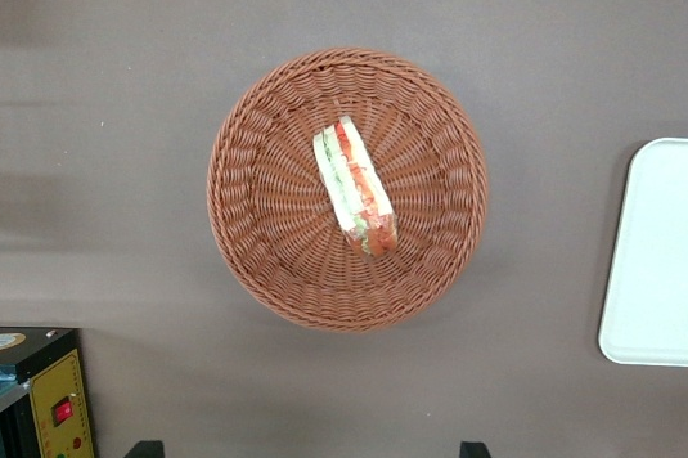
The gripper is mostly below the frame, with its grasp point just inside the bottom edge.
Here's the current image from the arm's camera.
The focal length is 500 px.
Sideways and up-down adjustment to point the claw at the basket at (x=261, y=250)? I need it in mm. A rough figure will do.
left 91 mm, up 29 mm

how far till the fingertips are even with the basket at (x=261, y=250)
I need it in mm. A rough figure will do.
around 422 mm

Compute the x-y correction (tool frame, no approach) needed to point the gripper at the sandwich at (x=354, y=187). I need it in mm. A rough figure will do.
right 15 mm, up 96 mm

